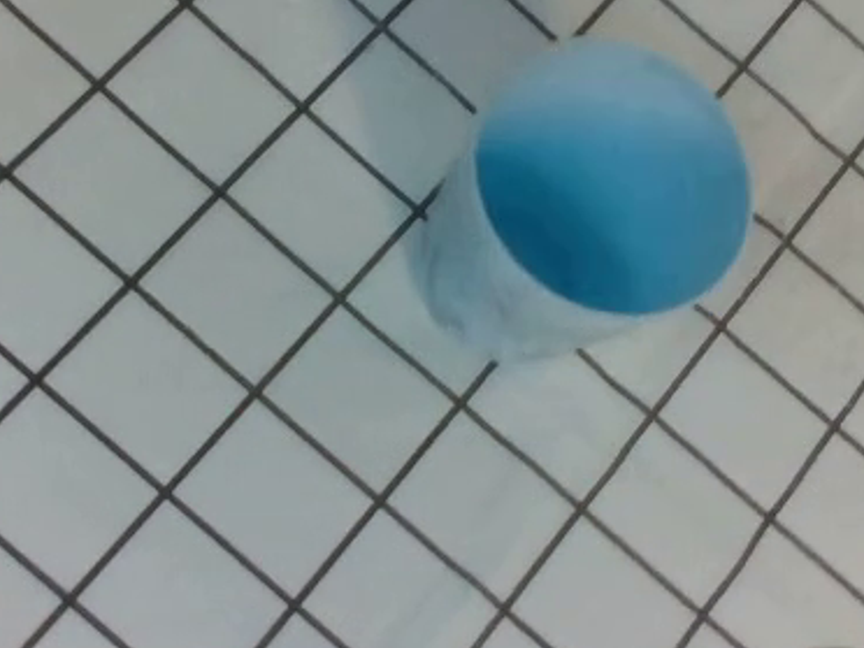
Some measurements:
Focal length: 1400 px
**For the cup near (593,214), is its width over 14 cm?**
no

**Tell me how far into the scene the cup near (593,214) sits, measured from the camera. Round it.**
Relative to the camera, the cup near (593,214) sits at a depth of 17 in.

